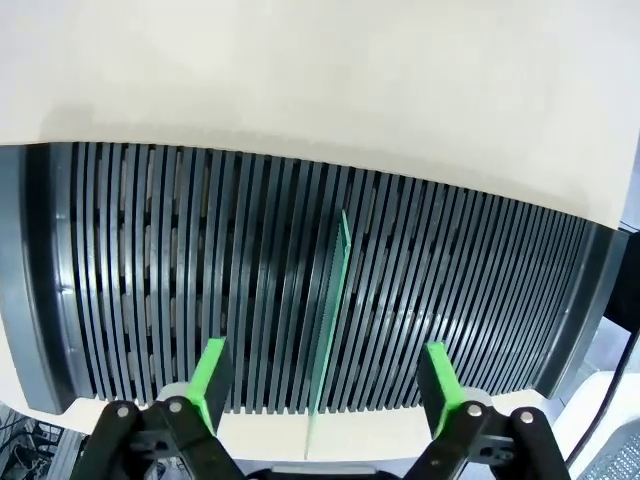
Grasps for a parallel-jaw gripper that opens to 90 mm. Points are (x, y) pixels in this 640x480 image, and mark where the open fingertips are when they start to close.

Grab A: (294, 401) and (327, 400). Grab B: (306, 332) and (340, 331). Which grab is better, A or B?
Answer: B

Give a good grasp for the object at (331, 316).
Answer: [[305, 324], [342, 325]]

